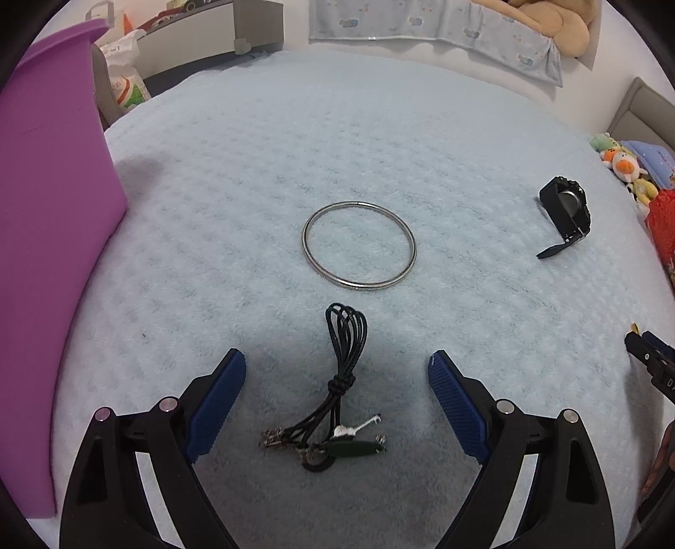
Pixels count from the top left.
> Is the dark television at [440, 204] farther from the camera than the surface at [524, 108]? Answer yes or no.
no dark television visible
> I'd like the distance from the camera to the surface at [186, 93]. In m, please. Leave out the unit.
0.399
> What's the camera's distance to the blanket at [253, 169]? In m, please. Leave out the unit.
0.201
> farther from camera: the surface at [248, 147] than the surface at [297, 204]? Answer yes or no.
yes
